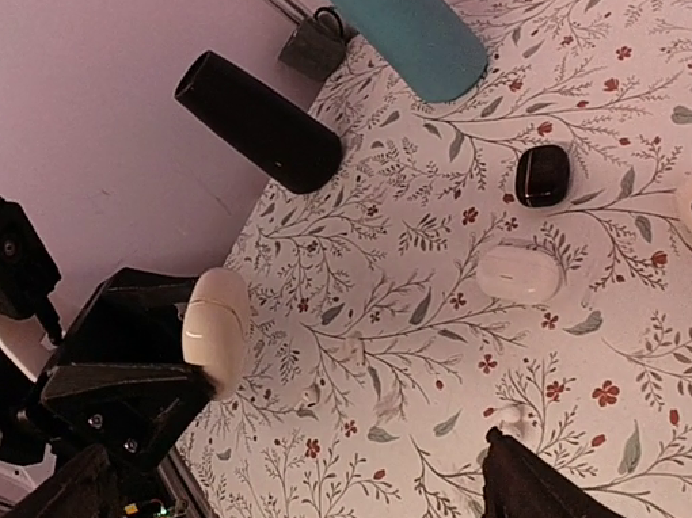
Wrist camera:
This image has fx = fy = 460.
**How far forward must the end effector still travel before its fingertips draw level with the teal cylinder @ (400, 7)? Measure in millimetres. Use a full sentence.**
The approach-axis offset between the TCP and the teal cylinder @ (400, 7) is 385 mm.

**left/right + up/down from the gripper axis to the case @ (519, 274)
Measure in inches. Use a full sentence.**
The in-plane displacement from the gripper axis to the case @ (519, 274) amounts to 6.1 in right and 2.5 in down.

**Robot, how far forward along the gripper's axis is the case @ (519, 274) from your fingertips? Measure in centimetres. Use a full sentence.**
Along the gripper's pointing direction, the case @ (519, 274) lies ahead of the fingertips by 19.2 cm.

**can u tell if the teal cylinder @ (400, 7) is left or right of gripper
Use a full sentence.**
Measured against the claw, the teal cylinder @ (400, 7) lies right.

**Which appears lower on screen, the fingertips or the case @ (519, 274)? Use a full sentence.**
The fingertips are lower in the 2D image.

